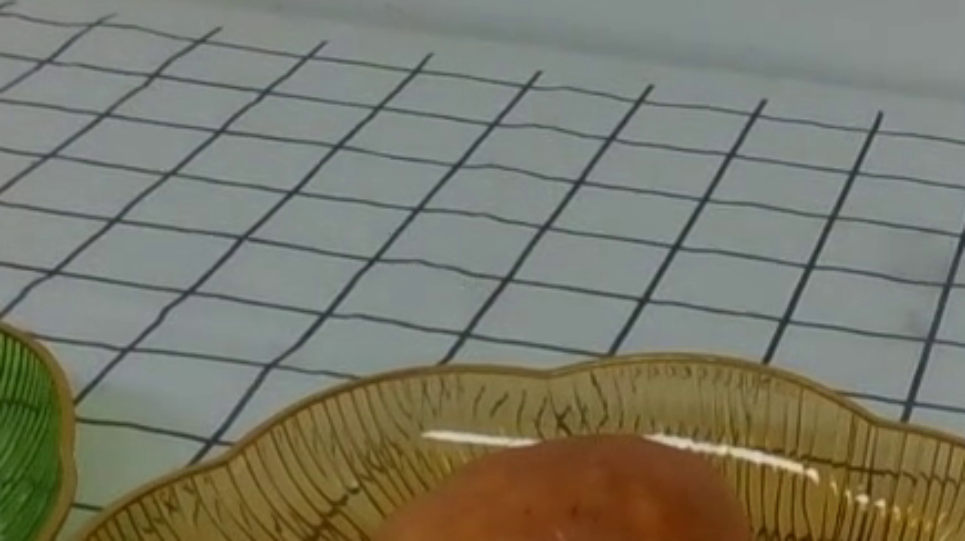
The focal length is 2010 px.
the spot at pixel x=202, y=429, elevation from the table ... 0.0 cm
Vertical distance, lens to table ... 32.3 cm
